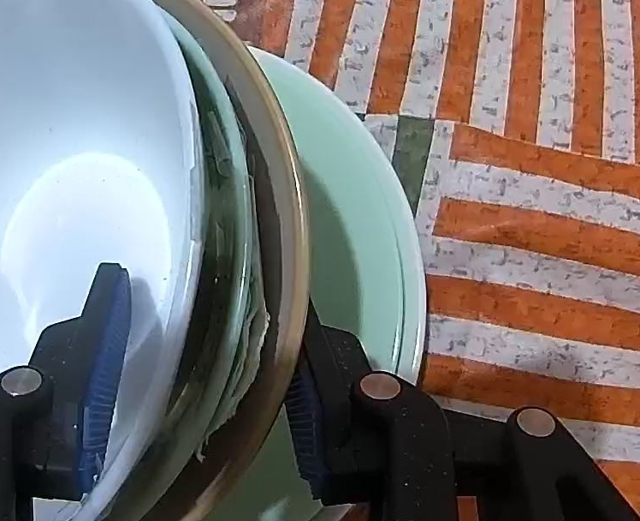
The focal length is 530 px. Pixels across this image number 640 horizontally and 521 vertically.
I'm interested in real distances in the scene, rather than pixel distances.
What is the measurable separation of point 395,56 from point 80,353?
0.14 metres

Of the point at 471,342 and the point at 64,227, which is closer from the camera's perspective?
the point at 64,227

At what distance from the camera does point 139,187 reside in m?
0.13

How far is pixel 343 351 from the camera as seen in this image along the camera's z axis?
96 mm

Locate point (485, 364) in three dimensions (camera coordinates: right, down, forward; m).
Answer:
(0.052, 0.033, 0.156)

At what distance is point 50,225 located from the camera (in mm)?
138

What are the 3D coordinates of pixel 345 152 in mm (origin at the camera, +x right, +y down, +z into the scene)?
(8, -31, 152)

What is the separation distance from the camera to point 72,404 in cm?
7.4

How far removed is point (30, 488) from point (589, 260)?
15.4 cm

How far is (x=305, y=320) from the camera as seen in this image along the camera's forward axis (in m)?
0.10

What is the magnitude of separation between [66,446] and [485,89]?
0.522 ft

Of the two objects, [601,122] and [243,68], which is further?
[601,122]

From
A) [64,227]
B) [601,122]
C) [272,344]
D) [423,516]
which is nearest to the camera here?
[423,516]

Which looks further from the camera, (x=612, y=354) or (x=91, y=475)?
(x=612, y=354)

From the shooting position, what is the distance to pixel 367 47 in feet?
0.58

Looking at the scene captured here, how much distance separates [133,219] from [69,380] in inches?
2.37

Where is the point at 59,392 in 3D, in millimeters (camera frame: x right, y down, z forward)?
(-40, 23, 75)

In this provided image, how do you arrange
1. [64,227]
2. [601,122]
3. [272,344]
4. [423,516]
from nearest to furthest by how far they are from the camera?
[423,516], [272,344], [64,227], [601,122]

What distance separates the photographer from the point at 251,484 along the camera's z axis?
130mm

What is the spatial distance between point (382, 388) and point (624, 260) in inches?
4.21

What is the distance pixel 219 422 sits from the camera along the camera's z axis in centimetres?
8.9

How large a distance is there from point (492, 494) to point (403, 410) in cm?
2.3

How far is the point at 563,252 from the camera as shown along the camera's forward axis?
15.2 centimetres
